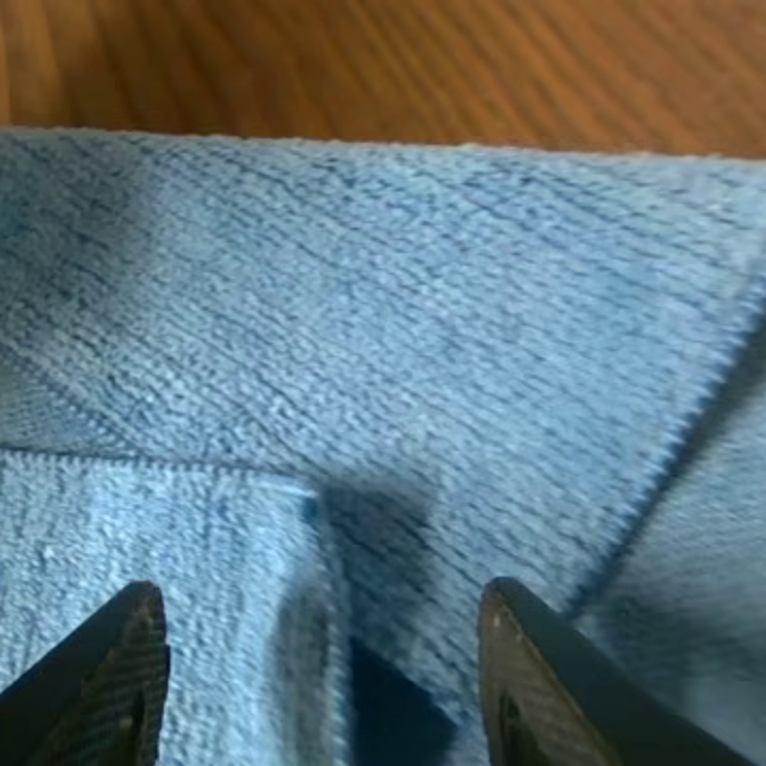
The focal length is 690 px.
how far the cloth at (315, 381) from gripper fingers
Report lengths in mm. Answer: 50 millimetres
